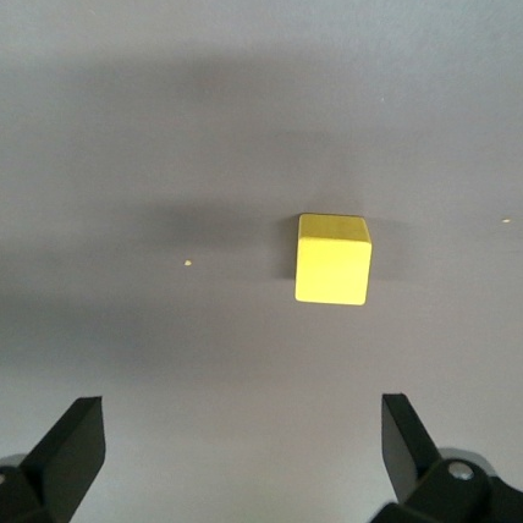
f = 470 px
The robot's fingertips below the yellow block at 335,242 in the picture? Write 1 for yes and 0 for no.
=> 1
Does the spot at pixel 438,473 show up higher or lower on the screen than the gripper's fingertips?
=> lower
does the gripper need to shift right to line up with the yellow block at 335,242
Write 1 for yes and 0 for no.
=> 1
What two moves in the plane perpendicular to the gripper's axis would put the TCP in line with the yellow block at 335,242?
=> 5.3 centimetres right, then 3.4 centimetres up
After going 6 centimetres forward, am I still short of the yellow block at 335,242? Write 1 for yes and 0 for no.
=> 1
